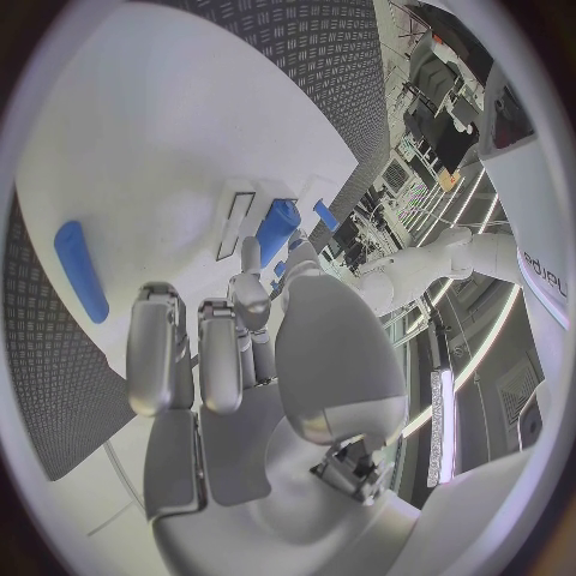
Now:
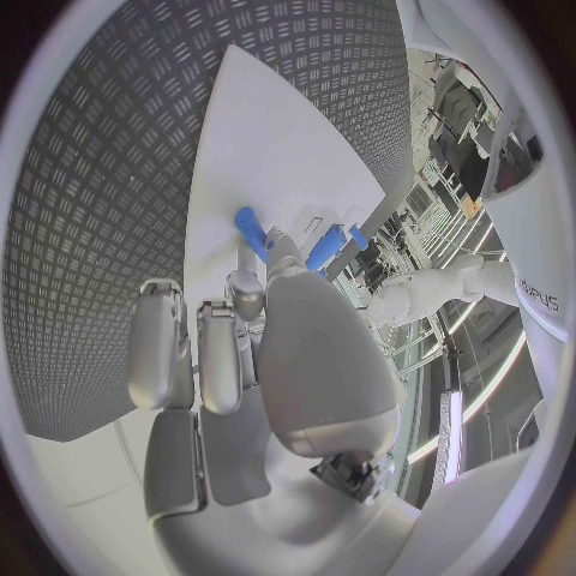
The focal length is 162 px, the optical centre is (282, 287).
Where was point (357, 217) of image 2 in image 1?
[323, 190]
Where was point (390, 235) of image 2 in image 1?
[367, 212]
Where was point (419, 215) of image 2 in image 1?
[396, 190]
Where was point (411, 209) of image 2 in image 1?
[387, 185]
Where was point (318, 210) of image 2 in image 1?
[254, 183]
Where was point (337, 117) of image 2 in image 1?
[247, 24]
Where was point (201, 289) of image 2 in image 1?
[109, 320]
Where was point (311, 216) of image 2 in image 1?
[243, 193]
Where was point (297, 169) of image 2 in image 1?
[183, 121]
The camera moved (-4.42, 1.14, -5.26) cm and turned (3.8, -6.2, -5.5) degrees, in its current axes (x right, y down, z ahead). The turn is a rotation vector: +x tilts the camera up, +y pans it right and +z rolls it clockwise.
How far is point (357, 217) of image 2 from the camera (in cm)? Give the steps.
In image 1: (323, 190)
Lens distortion: too large to triangulate
Estimated depth ≈ 28.1 cm
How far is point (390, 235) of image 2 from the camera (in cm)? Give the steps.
In image 1: (367, 212)
Lens distortion: too large to triangulate
Estimated depth ≈ 73.3 cm
